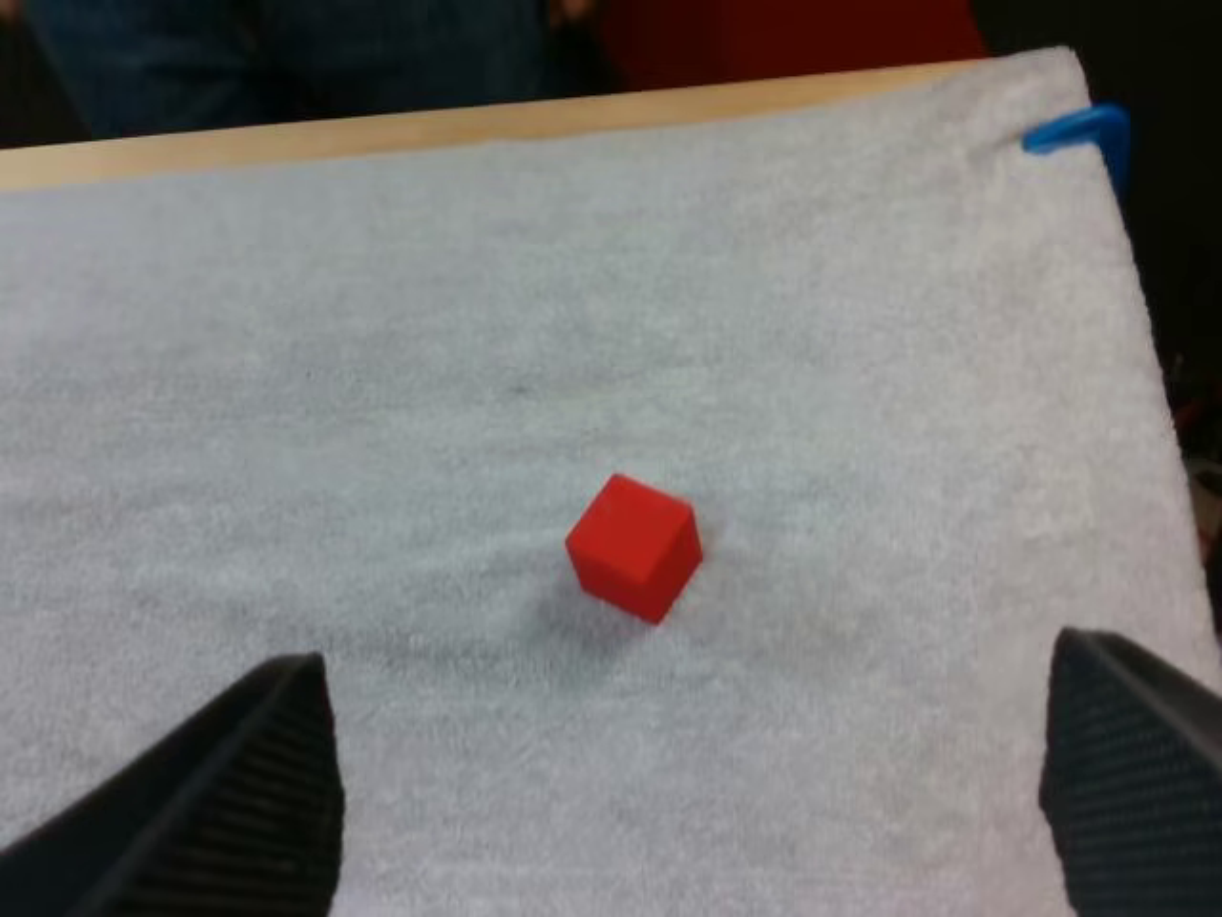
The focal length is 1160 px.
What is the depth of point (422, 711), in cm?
47.7
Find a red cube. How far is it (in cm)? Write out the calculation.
Position in the image: (634, 545)
Endpoints: (584, 512), (686, 580)
Apparent size = sqrt((686 - 584)^2 + (580 - 512)^2) = 123 px
Physical size: about 5.1 cm
Depth = focal length * physical size / apparent size = 1160 * 5.1 / 123 = 48.1 cm
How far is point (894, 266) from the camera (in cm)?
57.8
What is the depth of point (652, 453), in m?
0.54
